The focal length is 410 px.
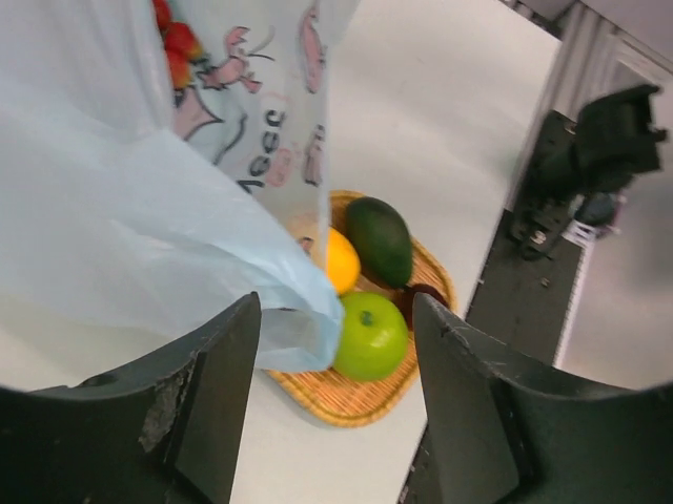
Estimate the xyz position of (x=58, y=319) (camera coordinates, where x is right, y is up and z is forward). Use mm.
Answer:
(-246, -56, 355)

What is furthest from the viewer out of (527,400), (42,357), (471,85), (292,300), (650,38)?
(650,38)

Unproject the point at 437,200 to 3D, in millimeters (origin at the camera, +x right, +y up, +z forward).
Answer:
(114, 64, 478)

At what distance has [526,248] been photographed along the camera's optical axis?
48.3 centimetres

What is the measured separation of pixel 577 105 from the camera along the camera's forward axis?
0.563m

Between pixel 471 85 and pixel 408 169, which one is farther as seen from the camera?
pixel 471 85

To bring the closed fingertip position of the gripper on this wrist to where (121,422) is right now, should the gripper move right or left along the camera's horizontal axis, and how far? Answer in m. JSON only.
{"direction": "left", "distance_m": 0.029}

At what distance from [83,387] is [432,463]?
0.408 metres

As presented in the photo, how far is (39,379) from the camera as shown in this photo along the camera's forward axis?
0.343 meters

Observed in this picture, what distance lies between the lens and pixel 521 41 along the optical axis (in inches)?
22.37

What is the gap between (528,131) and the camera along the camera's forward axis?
53.5 cm

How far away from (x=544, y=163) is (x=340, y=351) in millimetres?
349

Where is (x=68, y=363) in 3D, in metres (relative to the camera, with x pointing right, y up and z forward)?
(-0.234, -0.094, 0.350)

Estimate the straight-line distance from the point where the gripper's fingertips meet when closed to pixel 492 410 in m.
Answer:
0.081

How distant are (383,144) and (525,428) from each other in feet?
1.451

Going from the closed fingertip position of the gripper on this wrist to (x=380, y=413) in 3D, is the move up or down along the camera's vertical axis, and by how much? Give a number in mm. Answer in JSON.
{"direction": "down", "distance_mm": 130}

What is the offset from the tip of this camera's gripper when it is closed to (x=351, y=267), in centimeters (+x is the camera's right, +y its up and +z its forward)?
(1.2, 0.7, 22.1)

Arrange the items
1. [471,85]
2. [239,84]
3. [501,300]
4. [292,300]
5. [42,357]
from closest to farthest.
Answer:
[292,300] < [42,357] < [239,84] < [501,300] < [471,85]

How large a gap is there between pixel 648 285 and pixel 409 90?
1.301ft

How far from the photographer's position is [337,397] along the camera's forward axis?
38.4 cm

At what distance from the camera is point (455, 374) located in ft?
0.324

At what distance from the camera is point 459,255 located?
1.537ft

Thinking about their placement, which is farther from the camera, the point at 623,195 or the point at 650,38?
the point at 650,38

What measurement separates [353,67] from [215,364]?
46.7 centimetres

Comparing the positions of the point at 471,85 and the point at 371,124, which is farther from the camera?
the point at 471,85

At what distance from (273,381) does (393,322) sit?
0.426ft

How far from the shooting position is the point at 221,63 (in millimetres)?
420
